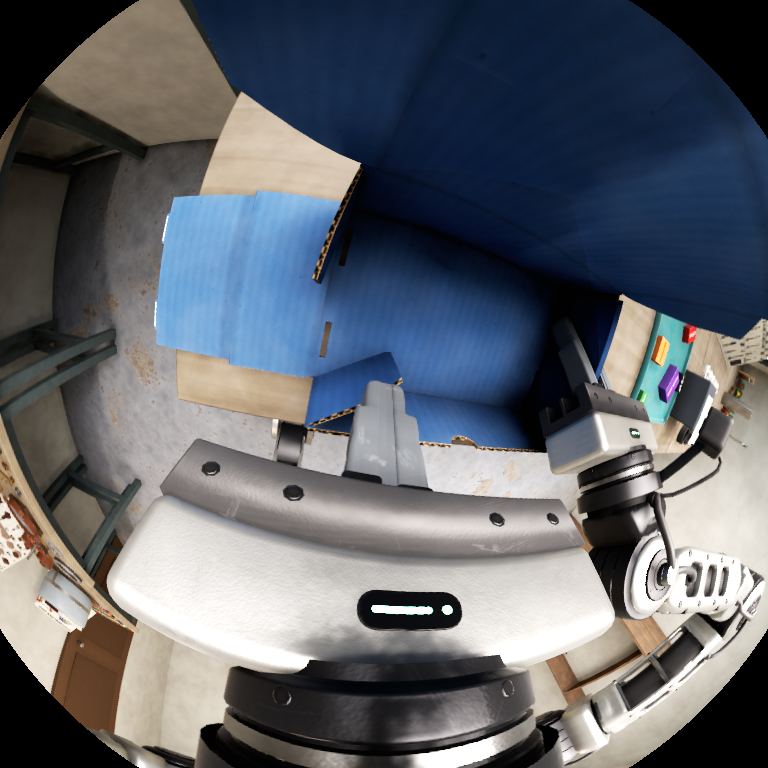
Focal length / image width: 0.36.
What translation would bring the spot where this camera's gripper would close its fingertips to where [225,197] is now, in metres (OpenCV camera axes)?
(-0.115, -0.144, -0.008)

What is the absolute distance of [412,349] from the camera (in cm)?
21.6

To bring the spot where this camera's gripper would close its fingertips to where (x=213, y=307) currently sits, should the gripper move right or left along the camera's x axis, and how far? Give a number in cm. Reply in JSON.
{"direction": "left", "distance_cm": 12.8}

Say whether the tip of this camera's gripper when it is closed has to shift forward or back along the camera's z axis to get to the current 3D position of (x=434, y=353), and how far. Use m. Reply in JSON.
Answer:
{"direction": "forward", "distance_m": 0.068}

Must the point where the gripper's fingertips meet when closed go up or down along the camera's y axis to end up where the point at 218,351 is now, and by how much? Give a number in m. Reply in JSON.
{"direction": "up", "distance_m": 0.034}

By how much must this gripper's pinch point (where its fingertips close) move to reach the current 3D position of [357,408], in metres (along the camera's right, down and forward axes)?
(-0.010, 0.003, -0.035)

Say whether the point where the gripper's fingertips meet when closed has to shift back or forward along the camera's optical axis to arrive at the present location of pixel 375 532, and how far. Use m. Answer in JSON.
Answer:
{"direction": "back", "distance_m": 0.101}

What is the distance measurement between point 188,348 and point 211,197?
0.395ft

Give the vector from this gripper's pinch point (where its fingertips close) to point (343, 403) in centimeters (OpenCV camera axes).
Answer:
(-2.3, 0.4, 0.9)

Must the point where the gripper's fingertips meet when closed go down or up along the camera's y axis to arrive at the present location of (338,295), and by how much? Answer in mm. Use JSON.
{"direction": "up", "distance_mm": 72}

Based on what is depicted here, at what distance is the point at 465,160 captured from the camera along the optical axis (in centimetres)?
8.0

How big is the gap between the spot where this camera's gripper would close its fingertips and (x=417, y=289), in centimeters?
9.5

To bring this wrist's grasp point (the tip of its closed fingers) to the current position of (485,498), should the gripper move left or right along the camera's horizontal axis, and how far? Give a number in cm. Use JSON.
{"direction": "right", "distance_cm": 2.9}

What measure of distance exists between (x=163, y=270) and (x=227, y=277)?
0.060 meters

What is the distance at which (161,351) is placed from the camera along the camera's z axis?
2.831 ft

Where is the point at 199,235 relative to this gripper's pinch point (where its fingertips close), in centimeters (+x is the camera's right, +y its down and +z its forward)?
(-13.6, -11.9, -0.1)

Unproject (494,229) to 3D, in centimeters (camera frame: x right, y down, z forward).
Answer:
(6.9, -9.7, 14.4)

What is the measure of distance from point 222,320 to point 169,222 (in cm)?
9.6

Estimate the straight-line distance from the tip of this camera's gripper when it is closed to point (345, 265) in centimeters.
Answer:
10.1

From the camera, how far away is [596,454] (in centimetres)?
12.2
